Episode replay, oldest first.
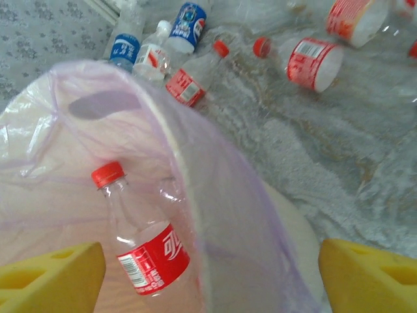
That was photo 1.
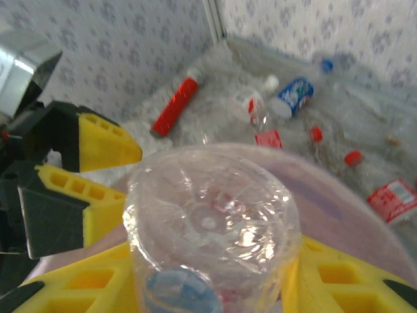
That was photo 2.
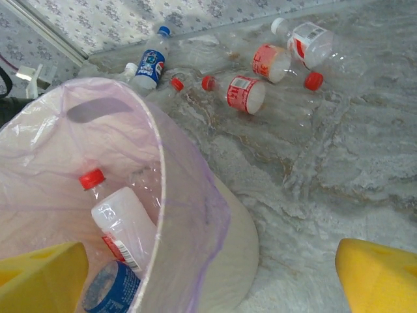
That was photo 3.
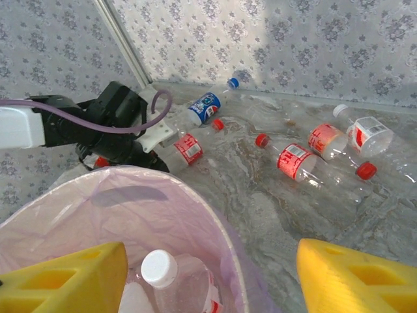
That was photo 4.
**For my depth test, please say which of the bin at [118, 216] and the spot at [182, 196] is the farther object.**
bin at [118, 216]

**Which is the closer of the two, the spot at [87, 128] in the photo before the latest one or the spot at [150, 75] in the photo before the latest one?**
spot at [87, 128] in the photo before the latest one

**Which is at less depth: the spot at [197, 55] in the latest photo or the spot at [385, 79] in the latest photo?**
spot at [385, 79] in the latest photo

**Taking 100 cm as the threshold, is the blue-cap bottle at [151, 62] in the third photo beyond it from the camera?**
no

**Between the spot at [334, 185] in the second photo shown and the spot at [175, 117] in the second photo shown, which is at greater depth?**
spot at [175, 117] in the second photo shown

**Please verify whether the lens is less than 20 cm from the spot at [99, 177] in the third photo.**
no

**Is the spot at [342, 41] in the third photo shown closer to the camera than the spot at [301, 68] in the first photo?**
no

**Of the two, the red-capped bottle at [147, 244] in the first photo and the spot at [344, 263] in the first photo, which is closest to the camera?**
spot at [344, 263] in the first photo

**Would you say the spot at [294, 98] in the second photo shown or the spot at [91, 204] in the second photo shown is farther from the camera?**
spot at [294, 98] in the second photo shown

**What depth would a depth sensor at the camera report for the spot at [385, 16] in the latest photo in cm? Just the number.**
46.6

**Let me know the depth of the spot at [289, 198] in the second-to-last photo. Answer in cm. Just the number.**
41.0

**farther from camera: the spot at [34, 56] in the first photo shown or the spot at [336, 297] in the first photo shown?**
spot at [34, 56] in the first photo shown

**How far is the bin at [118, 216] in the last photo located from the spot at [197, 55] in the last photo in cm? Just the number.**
61.9

